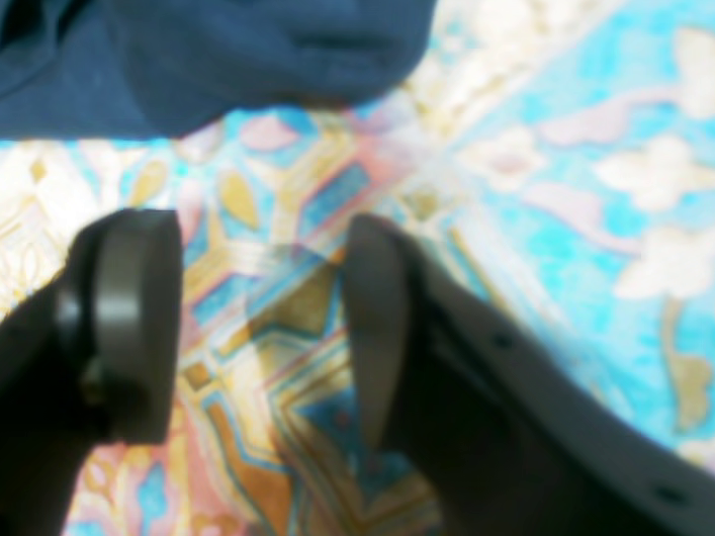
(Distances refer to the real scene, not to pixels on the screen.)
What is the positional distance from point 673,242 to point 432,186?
46 millimetres

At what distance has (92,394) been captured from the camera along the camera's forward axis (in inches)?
3.24

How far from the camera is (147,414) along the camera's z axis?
88mm

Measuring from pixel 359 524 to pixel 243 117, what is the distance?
107 mm

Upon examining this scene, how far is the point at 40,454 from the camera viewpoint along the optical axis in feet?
0.23

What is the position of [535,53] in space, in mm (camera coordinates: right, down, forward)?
(35, -43, 122)

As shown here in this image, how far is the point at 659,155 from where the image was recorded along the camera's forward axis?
0.385 feet

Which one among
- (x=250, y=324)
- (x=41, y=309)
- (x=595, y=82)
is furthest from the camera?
(x=250, y=324)

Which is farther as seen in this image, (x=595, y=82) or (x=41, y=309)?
(x=595, y=82)

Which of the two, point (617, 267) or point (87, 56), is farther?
point (87, 56)

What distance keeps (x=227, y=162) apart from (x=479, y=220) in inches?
2.55

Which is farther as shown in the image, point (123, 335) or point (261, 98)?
point (261, 98)

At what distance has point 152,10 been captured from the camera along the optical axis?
0.13 meters

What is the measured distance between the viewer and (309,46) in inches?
4.85

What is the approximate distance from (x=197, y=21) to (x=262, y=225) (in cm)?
5.0

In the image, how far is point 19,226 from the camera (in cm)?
16.7

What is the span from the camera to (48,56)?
152 mm

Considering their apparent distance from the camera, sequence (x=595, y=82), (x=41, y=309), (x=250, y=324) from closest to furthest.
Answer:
(x=41, y=309) → (x=595, y=82) → (x=250, y=324)

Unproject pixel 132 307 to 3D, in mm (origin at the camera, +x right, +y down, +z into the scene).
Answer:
(-34, 6, 79)

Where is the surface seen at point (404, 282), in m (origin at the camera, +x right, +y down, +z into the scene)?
(0.007, 0.002, 0.092)

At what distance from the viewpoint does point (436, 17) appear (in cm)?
12.6

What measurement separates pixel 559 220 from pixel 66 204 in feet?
0.45

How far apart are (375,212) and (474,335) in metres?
0.06
